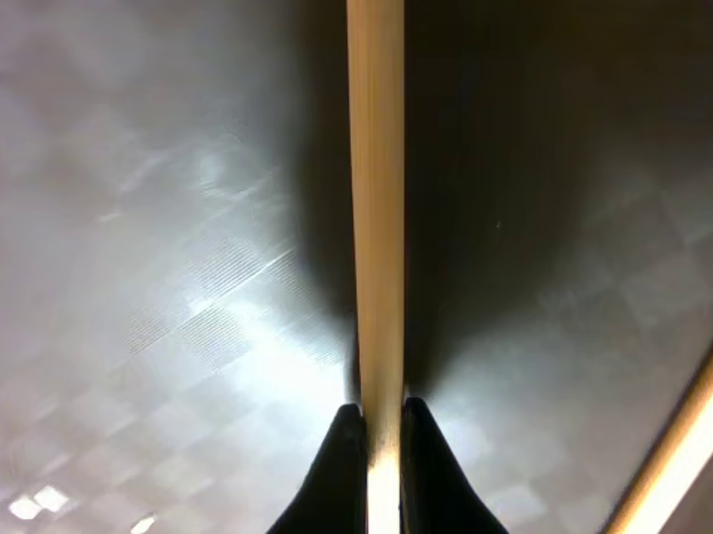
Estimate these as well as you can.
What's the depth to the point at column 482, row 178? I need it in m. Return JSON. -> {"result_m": 0.078}
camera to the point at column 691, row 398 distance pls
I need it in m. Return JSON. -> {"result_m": 0.092}
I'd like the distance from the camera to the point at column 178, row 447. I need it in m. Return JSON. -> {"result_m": 0.115}
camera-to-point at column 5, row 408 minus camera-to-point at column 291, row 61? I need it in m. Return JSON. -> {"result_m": 0.043}
